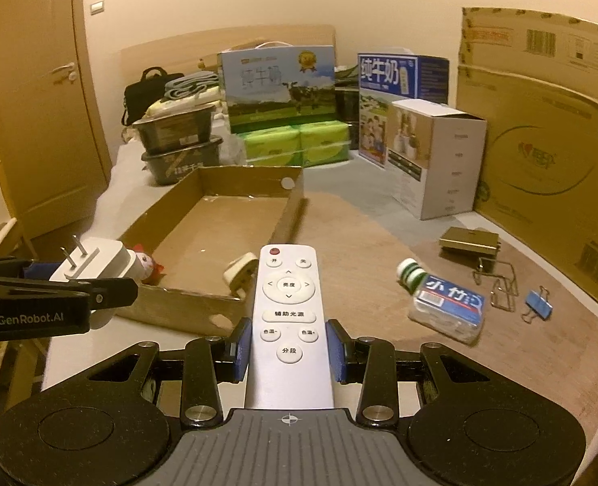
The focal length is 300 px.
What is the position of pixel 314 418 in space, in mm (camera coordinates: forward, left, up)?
(57, -4, -37)

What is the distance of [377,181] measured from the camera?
0.636 m

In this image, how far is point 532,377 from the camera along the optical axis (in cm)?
22.9

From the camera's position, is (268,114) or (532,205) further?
(268,114)

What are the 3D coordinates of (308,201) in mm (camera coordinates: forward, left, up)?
(567, -17, 78)

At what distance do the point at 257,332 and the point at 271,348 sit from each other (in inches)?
0.46

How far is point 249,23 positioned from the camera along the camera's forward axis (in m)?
1.461

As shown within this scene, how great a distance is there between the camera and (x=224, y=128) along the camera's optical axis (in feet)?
2.320

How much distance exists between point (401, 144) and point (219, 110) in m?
0.462

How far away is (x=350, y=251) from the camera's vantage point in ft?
1.418

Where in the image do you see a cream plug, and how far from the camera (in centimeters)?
[239,274], 33.7 centimeters

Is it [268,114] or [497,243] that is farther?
[268,114]

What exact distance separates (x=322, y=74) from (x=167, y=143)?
1.350ft

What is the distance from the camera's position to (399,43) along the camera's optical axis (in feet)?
4.142

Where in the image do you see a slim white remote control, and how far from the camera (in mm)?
(287,317), 144 mm

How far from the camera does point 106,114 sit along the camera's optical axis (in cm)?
141.6

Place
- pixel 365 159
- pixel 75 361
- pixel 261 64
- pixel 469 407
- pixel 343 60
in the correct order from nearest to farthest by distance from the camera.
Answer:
pixel 469 407
pixel 75 361
pixel 261 64
pixel 365 159
pixel 343 60

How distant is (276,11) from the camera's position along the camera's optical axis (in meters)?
1.474

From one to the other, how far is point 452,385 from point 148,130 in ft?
2.421
